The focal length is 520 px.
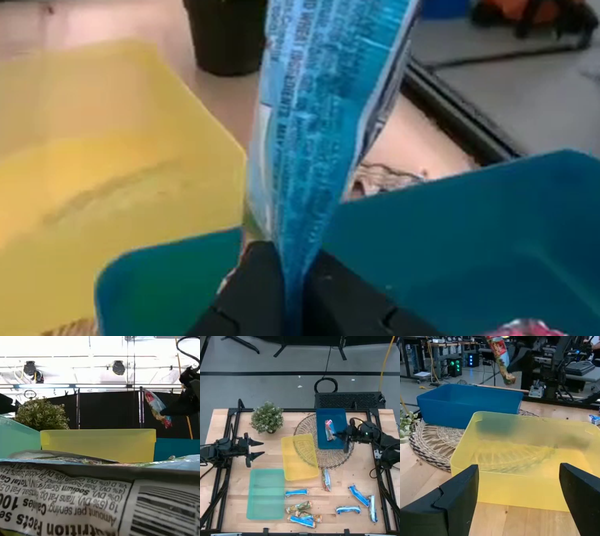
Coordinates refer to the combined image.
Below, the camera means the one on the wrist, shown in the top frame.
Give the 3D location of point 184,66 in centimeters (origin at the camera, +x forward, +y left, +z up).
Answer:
(47.4, 10.9, 9.4)

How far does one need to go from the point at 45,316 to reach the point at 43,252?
4.7 centimetres

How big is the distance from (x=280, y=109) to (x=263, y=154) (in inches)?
0.42

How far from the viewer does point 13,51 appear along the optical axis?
472mm

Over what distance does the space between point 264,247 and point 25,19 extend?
54.9 cm

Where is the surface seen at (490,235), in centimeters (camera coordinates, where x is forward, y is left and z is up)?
(29.3, -10.2, -3.7)

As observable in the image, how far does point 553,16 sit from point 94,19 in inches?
103.86

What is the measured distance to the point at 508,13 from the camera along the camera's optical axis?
8.893 feet

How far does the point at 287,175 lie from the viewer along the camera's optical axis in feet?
0.302

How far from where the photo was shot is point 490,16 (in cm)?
280.7

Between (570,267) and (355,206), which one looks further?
(570,267)

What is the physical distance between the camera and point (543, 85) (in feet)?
7.732

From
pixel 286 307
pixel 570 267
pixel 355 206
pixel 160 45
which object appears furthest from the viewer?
pixel 160 45

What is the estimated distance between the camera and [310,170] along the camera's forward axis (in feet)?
0.299

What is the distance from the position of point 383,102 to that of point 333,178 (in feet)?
0.051

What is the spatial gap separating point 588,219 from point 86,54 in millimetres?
321

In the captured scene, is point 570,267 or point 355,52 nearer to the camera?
point 355,52

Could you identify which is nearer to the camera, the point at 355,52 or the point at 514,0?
the point at 355,52

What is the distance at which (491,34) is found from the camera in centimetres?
271.9

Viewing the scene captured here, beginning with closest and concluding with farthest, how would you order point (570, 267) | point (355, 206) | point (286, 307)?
point (286, 307) < point (355, 206) < point (570, 267)

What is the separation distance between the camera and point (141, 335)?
8.46 inches

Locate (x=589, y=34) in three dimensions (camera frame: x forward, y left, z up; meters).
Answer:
(2.715, -1.406, 0.658)

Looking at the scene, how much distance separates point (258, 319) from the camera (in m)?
0.070
